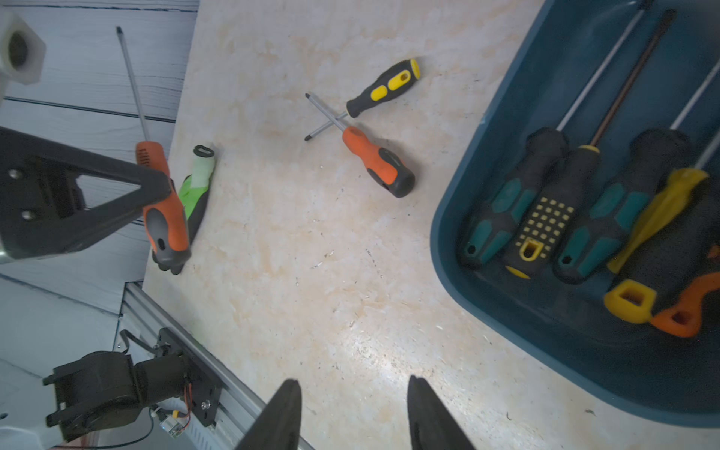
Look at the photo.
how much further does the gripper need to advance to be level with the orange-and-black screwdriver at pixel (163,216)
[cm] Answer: 10.5 cm
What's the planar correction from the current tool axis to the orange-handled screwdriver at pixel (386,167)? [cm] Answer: right 2.8 cm and up 3.7 cm
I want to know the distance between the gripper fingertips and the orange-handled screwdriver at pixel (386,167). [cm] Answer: 18.4 cm
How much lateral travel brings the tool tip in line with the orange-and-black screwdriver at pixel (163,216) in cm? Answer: left 13.9 cm
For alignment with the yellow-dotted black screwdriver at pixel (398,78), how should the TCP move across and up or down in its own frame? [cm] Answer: right 4.0 cm and up 10.8 cm
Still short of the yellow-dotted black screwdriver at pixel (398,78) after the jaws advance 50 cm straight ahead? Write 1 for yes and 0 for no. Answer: 0
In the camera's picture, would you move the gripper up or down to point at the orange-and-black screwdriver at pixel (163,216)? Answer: up
